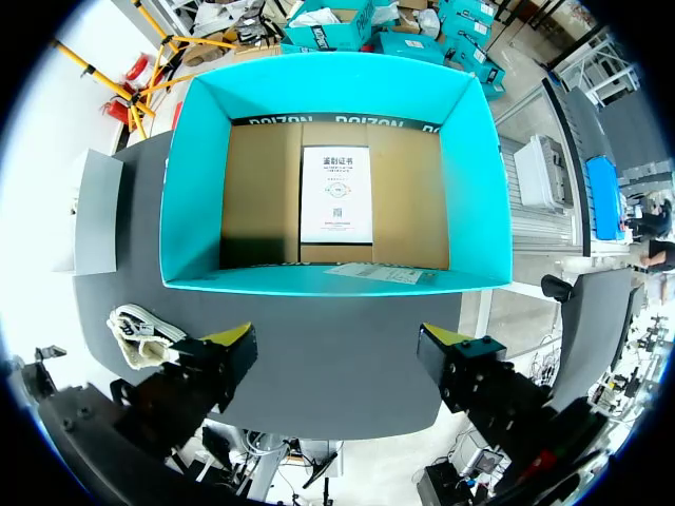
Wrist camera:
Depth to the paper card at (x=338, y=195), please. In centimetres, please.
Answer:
35 cm
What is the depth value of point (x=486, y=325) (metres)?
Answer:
1.09 m
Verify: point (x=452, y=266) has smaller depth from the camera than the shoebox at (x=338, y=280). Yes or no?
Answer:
No
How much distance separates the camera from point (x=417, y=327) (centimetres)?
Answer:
36 cm
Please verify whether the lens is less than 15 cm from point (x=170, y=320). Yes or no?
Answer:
No
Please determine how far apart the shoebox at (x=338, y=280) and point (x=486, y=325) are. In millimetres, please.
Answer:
1306 mm
